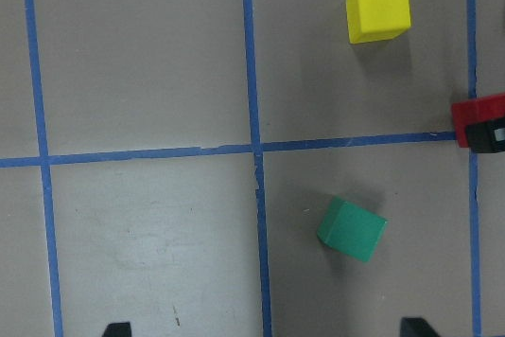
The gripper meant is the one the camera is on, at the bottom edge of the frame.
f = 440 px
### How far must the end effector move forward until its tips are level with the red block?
28.8 cm.

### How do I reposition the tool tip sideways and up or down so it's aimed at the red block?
24.7 cm right; 9.1 cm up.

